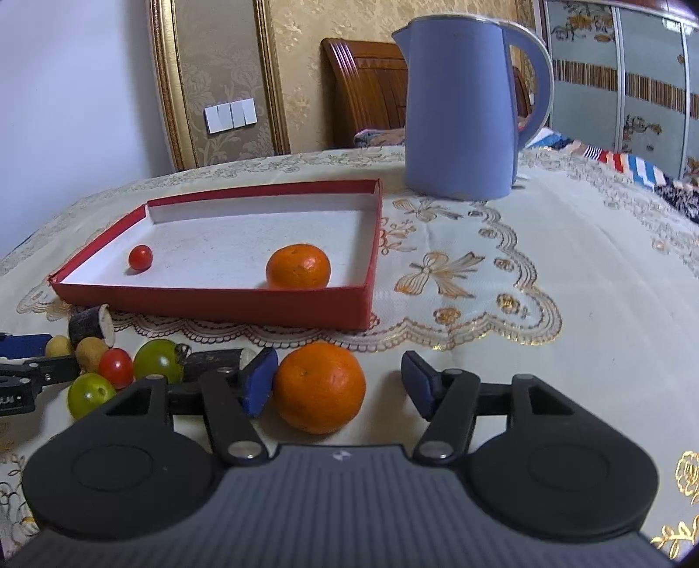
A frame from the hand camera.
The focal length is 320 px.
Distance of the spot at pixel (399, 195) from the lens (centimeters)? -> Its depth is about 37.9 cm.
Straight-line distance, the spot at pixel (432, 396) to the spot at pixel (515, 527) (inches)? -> Around 2.3 in.
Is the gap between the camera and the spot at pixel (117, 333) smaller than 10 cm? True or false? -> False
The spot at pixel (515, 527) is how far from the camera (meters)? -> Its depth is about 0.033 m.
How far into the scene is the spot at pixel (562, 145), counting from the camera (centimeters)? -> 148.0 cm.
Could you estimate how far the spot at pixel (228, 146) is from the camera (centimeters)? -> About 97.9 cm from the camera.
